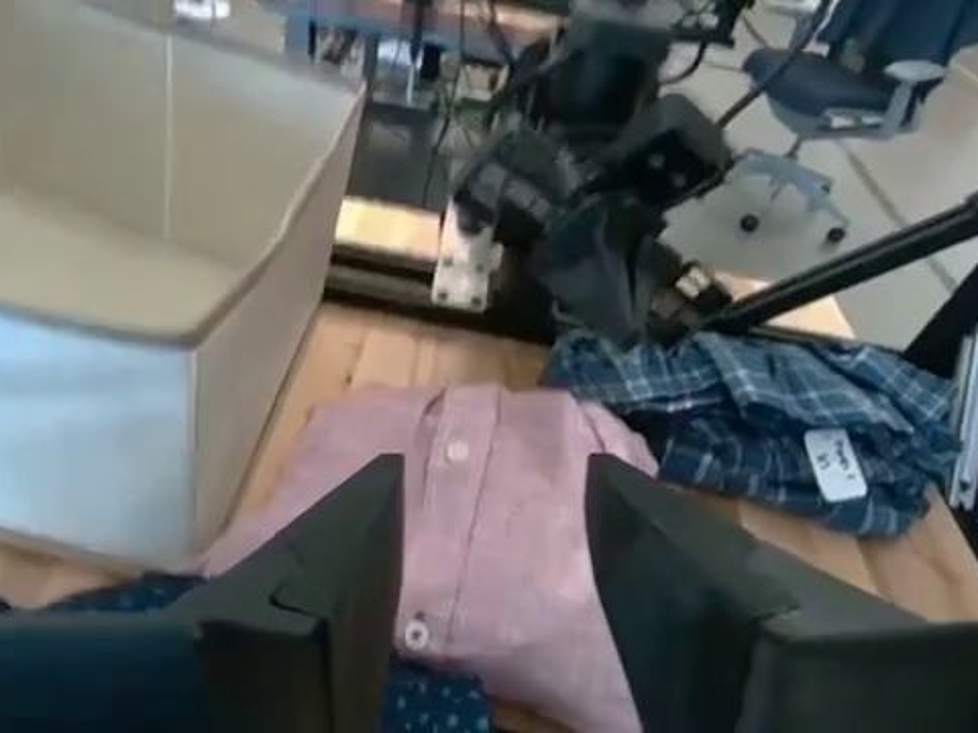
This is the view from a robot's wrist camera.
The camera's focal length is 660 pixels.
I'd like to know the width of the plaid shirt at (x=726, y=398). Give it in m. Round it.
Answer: around 0.12 m
